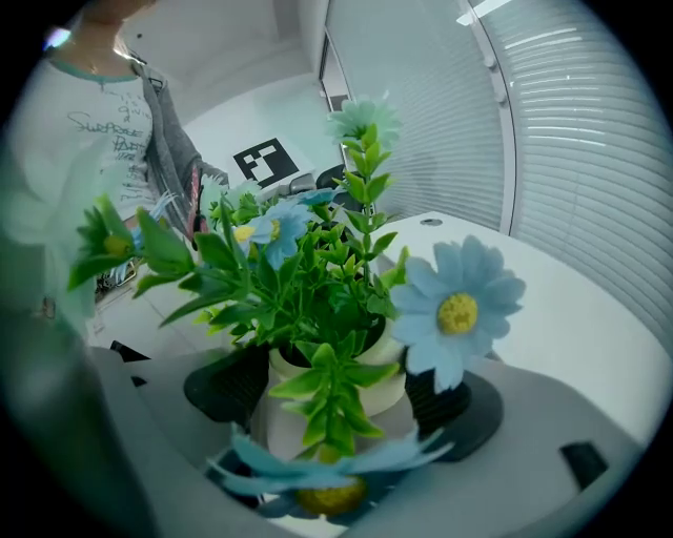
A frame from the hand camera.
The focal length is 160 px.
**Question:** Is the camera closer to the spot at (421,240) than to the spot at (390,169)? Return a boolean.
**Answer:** True

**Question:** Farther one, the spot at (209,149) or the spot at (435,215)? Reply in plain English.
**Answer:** The spot at (209,149) is further.

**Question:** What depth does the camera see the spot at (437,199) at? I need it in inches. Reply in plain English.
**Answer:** That's 23.1 inches.

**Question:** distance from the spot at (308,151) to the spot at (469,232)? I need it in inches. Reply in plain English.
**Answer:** About 85.3 inches.

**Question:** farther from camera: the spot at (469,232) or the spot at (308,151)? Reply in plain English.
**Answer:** The spot at (308,151) is further.

